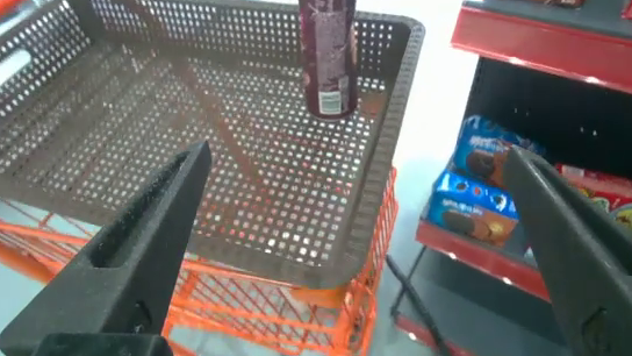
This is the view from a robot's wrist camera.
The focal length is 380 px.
pixel of the brown perforated basket = (x=128, y=104)
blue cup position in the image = Not in frame
